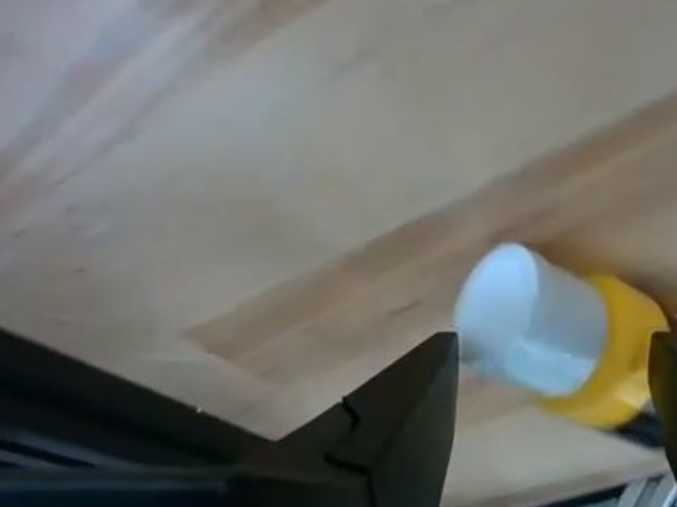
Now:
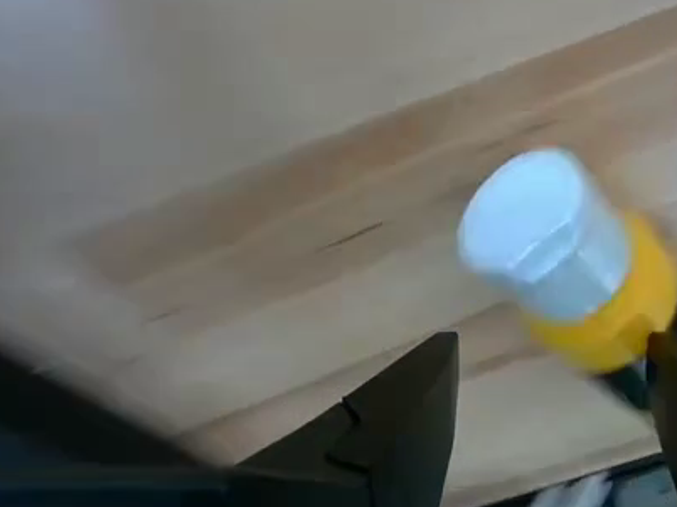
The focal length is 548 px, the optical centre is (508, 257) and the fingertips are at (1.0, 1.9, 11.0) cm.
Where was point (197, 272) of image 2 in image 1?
[285, 343]
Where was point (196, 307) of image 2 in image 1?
[289, 366]
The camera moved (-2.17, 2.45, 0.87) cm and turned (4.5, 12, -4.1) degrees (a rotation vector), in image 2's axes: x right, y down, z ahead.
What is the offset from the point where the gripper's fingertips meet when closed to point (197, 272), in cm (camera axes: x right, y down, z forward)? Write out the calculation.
Match in image 1: (285, 343)
Lens distortion: small
Without the rotation = (285, 343) rotated by (-4.5, -12, 4.1) degrees = (123, 378)
Shift in y = 378 - 272 = 106 px
Pixels from centre = 378 - 257 = 121 px
Depth = (focal length × move down - pixels from centre × move ahead) / shift = (548 × 2.45 - 121 × 0.87) / 106 = (1342.6 - 105.27) / 106 = 1237.33 / 106 = 11.7 cm
Right of the camera = (x - centre x) × depth / focal length = (197 - 508) × 11.7 / 548 = -6.6 cm
Down from the camera = (y - centre y) × depth / focal length = (272 - 257) × 11.7 / 548 = 0.3 cm
Offset = (right, down, depth) - fingertips = (-6.6, 0.3, 11.7) - (1.0, 1.9, 11.0) = (-7.6, -1.6, 0.7) cm
Would closing now pinch that exact spot? no
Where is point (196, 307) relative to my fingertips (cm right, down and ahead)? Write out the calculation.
Match in image 1: (289, 366)
Lens distortion: small
Without the rotation = (289, 366) rotated by (-4.5, -12, 4.1) degrees = (125, 405)
Shift in y = 405 - 307 = 98 px
Pixels from centre = 405 - 257 = 148 px
Depth = (focal length × move down - pixels from centre × move ahead) / shift = (548 × 2.45 - 148 × 0.87) / 98 = (1342.6 - 128.76) / 98 = 1213.84 / 98 = 12.4 cm
Right of the camera = (x - centre x) × depth / focal length = (196 - 508) × 12.4 / 548 = -7.1 cm
Down from the camera = (y - centre y) × depth / focal length = (307 - 257) × 12.4 / 548 = 1.1 cm
Offset = (right, down, depth) - fingertips = (-7.1, 1.1, 12.4) - (1.0, 1.9, 11.0) = (-8.1, -0.8, 1.4) cm
Would closing now pinch that exact spot? no
